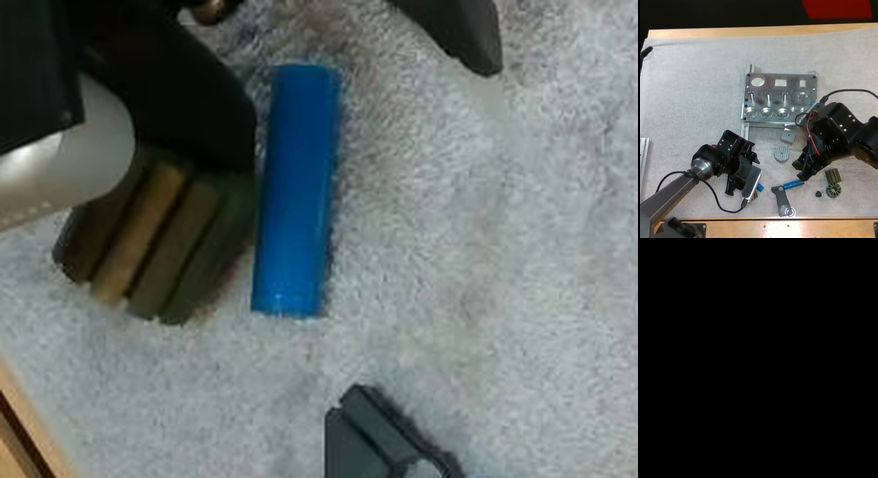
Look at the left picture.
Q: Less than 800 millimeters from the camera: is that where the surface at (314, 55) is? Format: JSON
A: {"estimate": true}
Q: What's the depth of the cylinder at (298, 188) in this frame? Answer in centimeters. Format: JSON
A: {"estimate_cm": 35}
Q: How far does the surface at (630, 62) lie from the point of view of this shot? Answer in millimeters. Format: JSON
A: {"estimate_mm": 346}
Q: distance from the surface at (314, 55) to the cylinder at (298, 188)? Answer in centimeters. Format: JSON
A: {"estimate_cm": 4}
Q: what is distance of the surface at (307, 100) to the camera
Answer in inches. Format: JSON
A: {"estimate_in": 14}
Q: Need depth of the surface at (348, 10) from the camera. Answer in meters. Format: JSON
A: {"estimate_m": 0.37}
